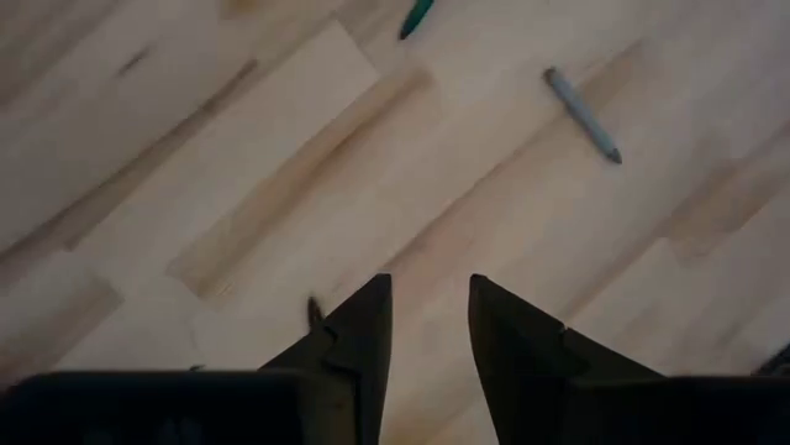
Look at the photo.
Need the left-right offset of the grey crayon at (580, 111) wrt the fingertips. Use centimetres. right 11.4
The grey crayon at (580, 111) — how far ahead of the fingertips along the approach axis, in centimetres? 18.6
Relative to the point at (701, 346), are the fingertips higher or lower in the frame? higher
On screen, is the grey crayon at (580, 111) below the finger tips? no
